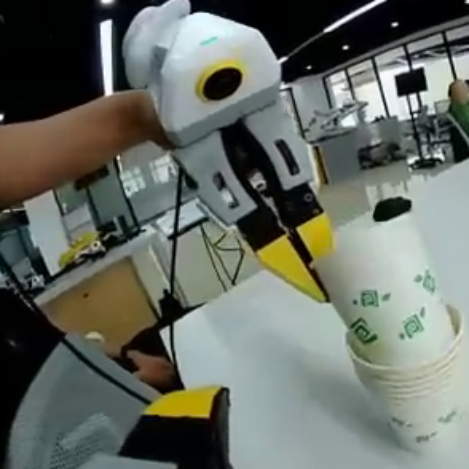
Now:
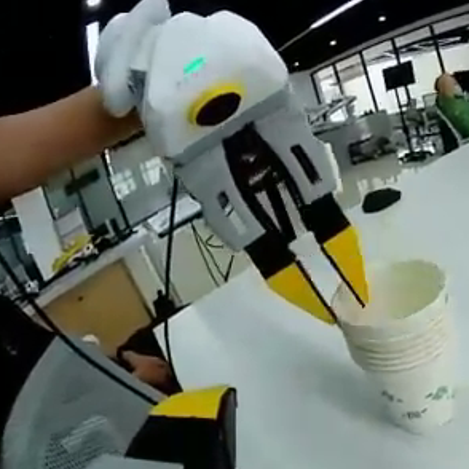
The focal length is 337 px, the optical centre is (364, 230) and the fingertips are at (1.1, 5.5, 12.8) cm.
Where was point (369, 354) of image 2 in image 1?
[371, 364]
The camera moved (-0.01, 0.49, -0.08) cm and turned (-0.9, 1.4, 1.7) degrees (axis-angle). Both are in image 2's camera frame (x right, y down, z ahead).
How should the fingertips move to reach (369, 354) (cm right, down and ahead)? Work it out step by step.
Match in image 1: (371, 364)
Lens distortion: small
With the camera's turn undone = (371, 364) rotated by (0.9, -1.4, -1.7) degrees = (367, 358)
Disparity in y = 358 - 354 = 4 px, too small to triangulate
Estimated depth ~ 19.0 cm
Right of the camera ~ 0.3 cm
Down from the camera ~ 7.4 cm
Offset = (right, down, depth) - fingertips = (0.3, 7.4, 19.0) - (1.1, 5.5, 12.8) = (-0.8, 1.9, 6.2) cm
Between the fingers? no
